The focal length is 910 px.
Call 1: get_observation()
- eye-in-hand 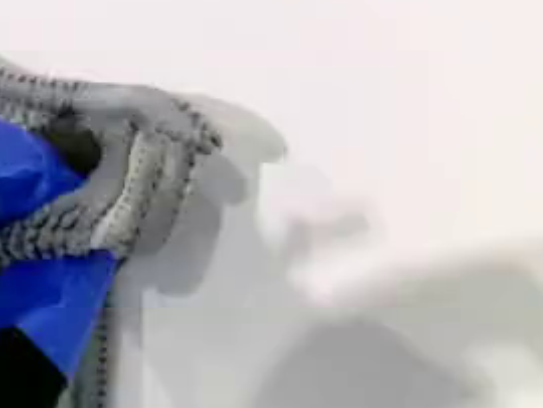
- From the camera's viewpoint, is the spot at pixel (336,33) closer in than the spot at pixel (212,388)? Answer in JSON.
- {"answer": true}
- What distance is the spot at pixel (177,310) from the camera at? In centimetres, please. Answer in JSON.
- {"answer_cm": 15.6}
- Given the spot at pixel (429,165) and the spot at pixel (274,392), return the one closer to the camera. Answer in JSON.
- {"answer": "spot at pixel (429,165)"}
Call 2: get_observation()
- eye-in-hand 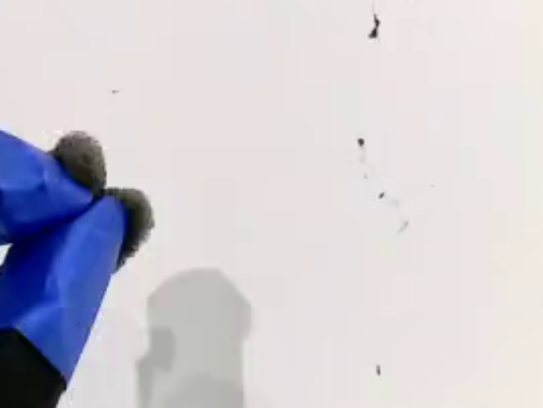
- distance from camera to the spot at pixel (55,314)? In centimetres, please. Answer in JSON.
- {"answer_cm": 10.7}
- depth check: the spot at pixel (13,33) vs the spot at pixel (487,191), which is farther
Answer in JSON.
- {"answer": "spot at pixel (13,33)"}
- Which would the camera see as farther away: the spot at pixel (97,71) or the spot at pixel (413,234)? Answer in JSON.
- {"answer": "spot at pixel (97,71)"}
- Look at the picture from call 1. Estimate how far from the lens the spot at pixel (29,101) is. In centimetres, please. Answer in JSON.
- {"answer_cm": 14.4}
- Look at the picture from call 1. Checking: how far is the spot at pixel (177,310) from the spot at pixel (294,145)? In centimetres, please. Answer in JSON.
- {"answer_cm": 3.8}
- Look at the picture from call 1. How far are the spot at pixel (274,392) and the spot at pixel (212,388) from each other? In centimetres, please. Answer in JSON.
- {"answer_cm": 1.2}
